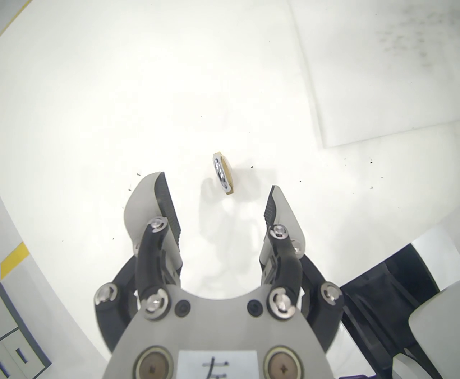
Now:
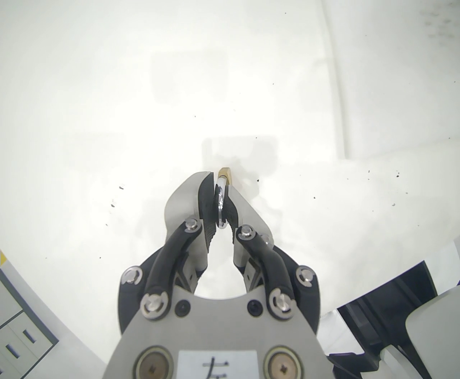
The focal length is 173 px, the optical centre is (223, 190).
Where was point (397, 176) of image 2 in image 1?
[371, 162]
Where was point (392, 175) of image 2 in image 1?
[366, 161]
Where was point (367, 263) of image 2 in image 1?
[355, 245]
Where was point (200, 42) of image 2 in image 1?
[205, 64]
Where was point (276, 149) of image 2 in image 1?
[266, 141]
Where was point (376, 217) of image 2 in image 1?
[357, 199]
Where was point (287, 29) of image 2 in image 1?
[270, 53]
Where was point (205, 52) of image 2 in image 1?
[209, 71]
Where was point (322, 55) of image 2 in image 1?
[298, 70]
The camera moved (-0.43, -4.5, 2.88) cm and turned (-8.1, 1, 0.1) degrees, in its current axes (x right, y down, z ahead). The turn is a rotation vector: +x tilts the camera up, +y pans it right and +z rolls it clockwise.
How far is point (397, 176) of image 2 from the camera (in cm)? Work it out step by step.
Same point in image 1: (371, 162)
Lens distortion: too large to triangulate
Depth ≈ 15.8 cm
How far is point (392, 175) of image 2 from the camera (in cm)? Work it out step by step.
Same point in image 1: (366, 161)
Lens distortion: too large to triangulate
Depth ≈ 15.8 cm
